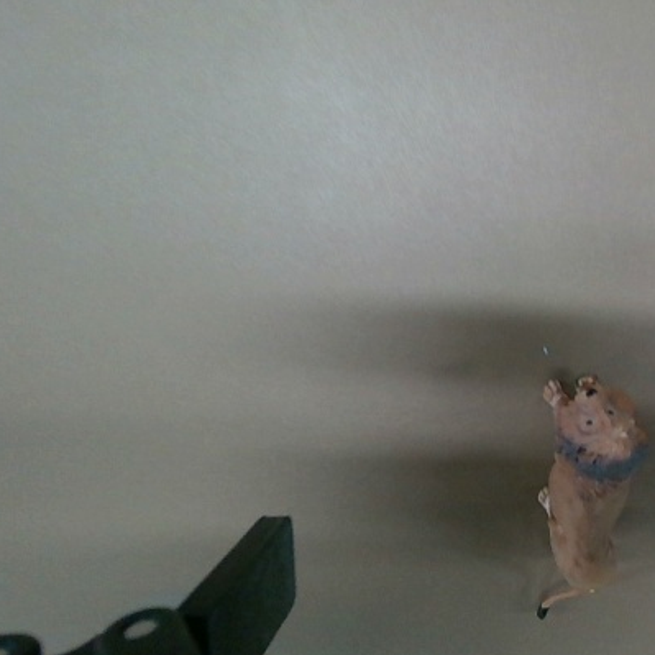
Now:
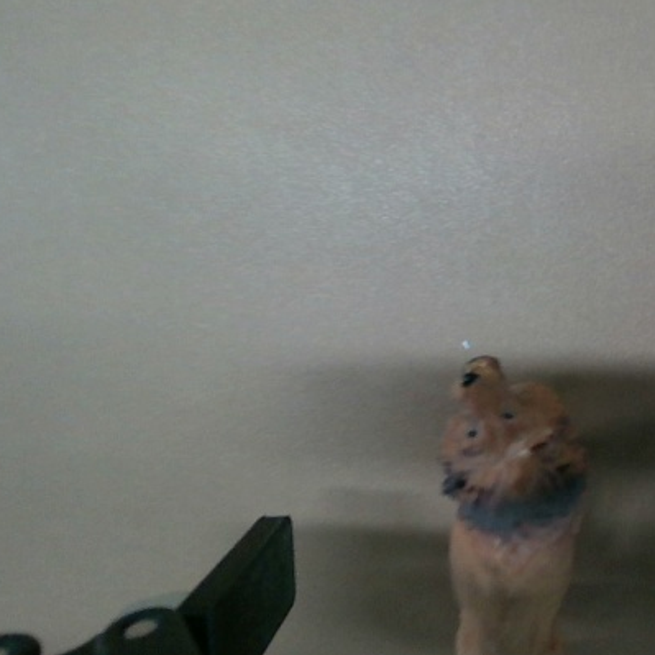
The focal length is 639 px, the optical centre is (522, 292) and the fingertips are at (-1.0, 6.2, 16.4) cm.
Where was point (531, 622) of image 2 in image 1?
[603, 530]
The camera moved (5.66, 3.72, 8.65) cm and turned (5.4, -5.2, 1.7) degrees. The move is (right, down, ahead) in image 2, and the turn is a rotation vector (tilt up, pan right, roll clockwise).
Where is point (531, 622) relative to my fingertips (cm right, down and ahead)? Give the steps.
Match in image 1: (603, 530)
Lens distortion: small
Corrected for the turn = (603, 530) rotated by (-5.4, 5.2, -1.7) degrees = (676, 602)
Shift in x = 676 - 531 = 145 px
Pixels from centre = 676 - 522 = 154 px
Depth = (focal length * move right - pixels from centre * move ahead) / shift = (639 * 5.66 - 154 * 8.65) / 145 = (3616.74 - 1332.1) / 145 = 2284.64 / 145 = 15.8 cm
Right of the camera = (x - centre x) * depth / focal length = (531 - 522) * 15.8 / 639 = 0.2 cm
Down from the camera = (y - centre y) * depth / focal length = (622 - 292) * 15.8 / 639 = 8.2 cm
From the fingertips = (right, down, depth) - fingertips = (0.2, 8.2, 15.8) - (-1.0, 6.2, 16.4) = (1.2, 2.0, -0.6) cm
Would closing now pinch that exact spot? no
